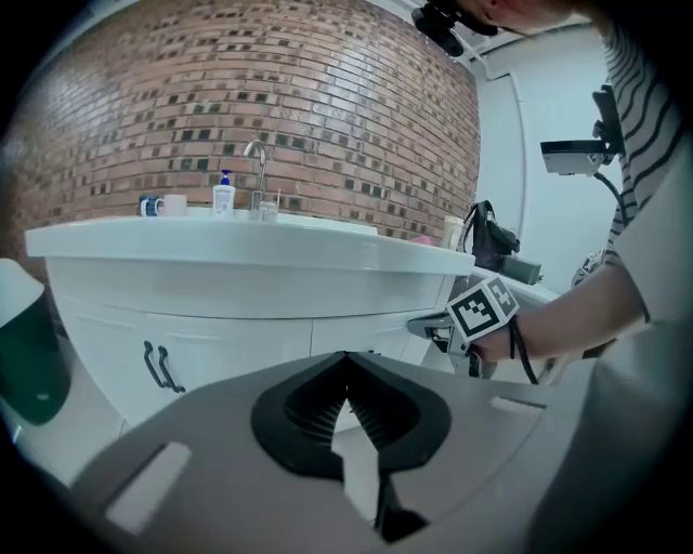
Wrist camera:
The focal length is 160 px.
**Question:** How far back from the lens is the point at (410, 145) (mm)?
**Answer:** 705

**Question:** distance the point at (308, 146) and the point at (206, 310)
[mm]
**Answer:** 673

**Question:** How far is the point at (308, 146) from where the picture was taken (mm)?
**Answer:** 551

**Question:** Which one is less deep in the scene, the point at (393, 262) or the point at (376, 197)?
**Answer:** point at (393, 262)

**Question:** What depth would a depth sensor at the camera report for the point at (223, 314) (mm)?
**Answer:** 202

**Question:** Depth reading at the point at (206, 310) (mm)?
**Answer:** 190

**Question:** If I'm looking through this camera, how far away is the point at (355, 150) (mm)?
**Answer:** 623

